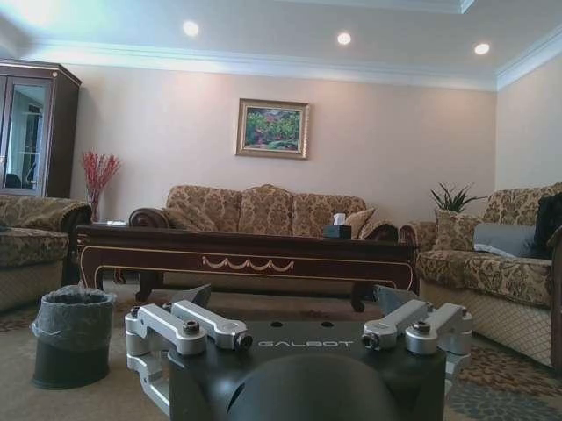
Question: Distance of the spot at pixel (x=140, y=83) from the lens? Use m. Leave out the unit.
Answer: 3.68

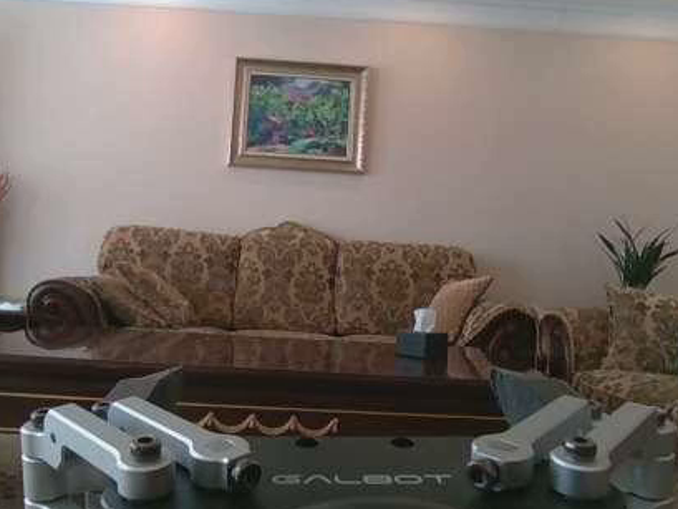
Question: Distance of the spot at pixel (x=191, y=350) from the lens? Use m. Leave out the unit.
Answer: 1.86

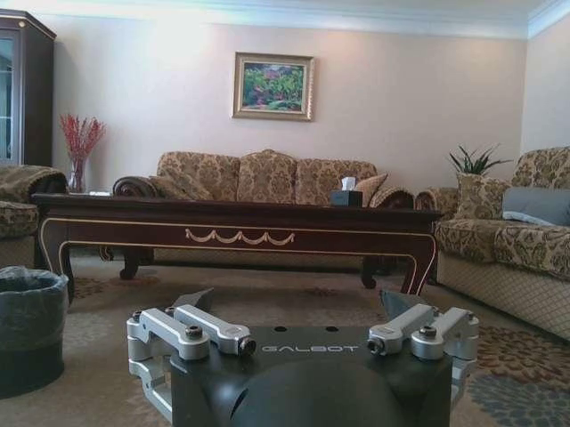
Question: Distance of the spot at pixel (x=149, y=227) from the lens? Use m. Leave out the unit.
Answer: 1.38

